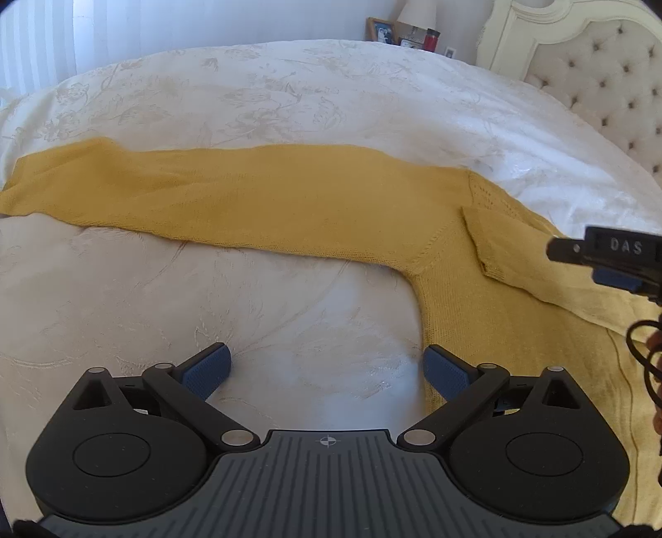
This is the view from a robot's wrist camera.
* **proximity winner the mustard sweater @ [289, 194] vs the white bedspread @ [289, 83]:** the mustard sweater
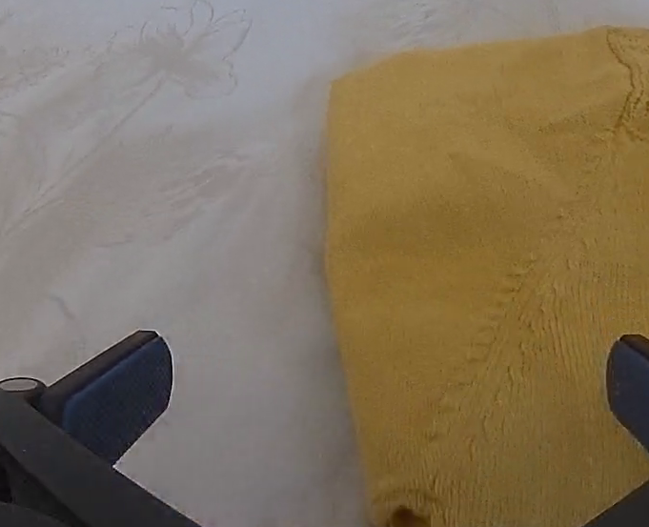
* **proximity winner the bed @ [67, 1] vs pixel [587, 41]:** pixel [587, 41]
